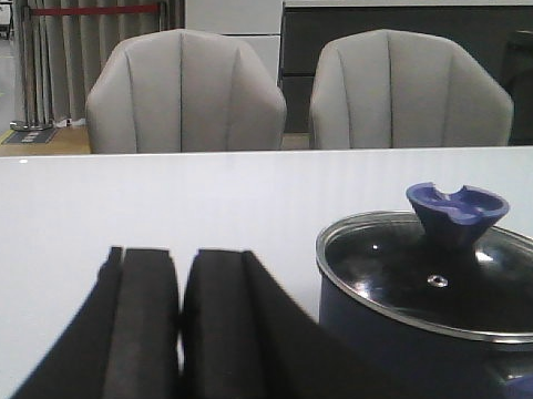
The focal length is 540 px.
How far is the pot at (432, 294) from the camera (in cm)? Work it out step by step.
True span: about 13.7 cm
Edge pixels: (428, 183), (428, 394)
Apparent span = 394 - 183 = 211 px
Depth = focal length * true span / apparent span = 540 * 13.7 / 211 = 35.1 cm
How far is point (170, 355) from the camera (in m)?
0.083
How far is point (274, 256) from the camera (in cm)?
57.2
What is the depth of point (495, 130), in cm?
129.3
